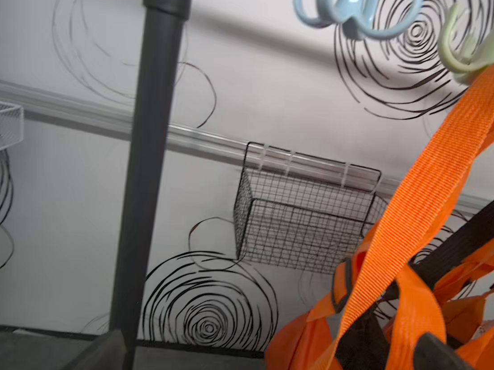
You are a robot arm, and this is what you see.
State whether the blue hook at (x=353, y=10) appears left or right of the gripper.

Right.

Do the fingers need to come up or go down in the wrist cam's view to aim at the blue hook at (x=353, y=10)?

Up.

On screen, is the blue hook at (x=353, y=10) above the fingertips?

Yes.

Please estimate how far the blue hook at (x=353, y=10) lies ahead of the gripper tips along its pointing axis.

Approx. 0.138 metres.

